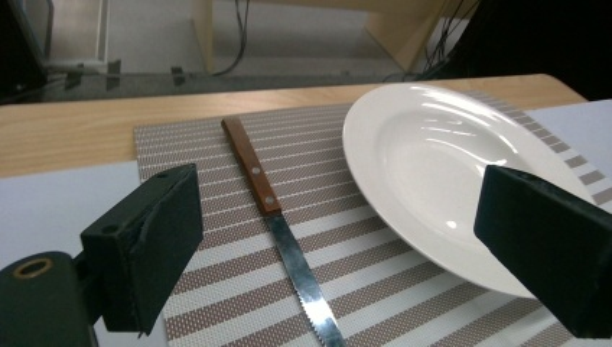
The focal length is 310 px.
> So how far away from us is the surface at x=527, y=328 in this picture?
~0.210 m.
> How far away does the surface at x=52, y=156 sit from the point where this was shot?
~0.245 m.
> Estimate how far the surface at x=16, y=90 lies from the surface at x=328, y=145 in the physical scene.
~1.237 m.
